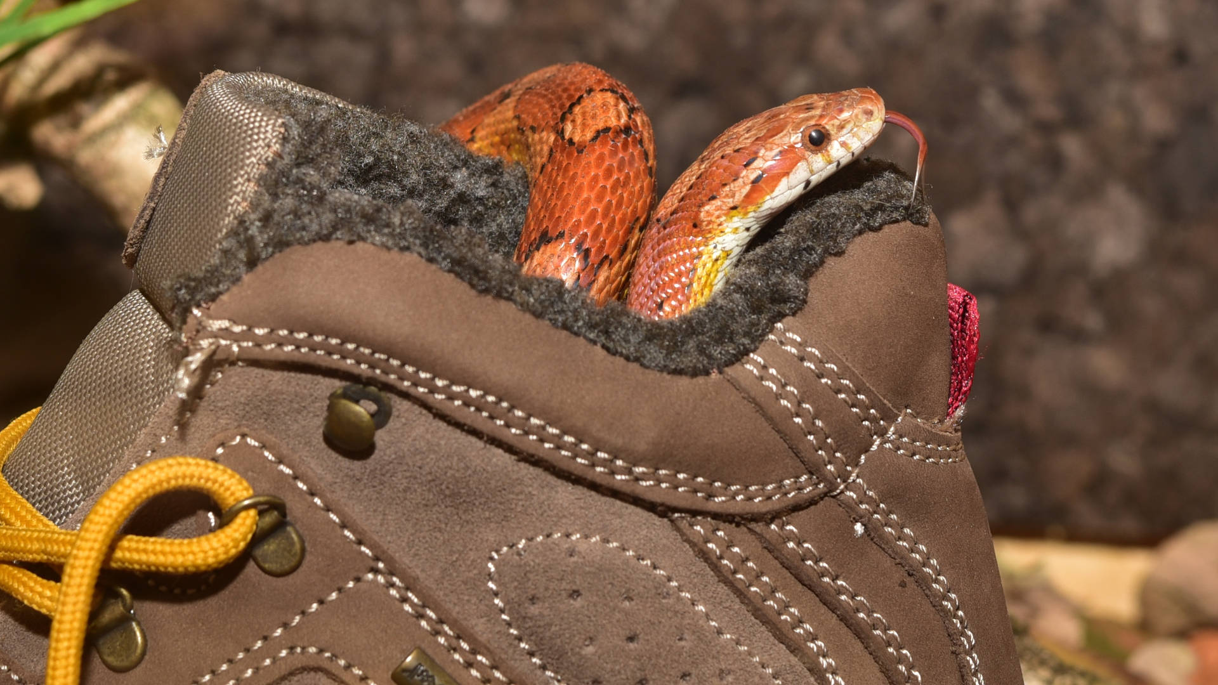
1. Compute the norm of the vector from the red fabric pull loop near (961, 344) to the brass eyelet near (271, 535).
13.6 centimetres
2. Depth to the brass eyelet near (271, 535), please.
16.2 centimetres
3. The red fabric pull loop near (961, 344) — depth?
20.5 centimetres
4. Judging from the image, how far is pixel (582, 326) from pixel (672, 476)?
2.9 centimetres
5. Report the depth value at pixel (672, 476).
16.6 centimetres
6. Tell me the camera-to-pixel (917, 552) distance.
18.2 centimetres
